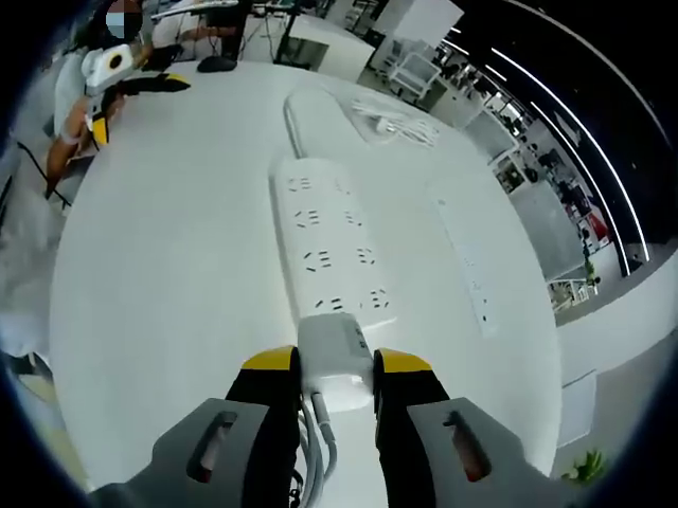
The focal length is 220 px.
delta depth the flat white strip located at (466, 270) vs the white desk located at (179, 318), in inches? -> Approximately 7.2 inches
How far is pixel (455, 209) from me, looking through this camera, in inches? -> Approximately 15.9 inches
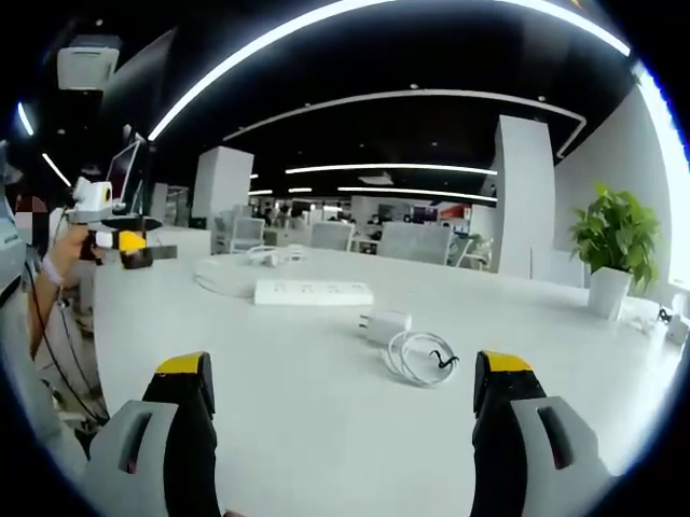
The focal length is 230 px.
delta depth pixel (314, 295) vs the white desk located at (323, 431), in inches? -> Approximately 9.5 inches
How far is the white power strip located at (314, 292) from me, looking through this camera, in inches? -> Approximately 14.4 inches
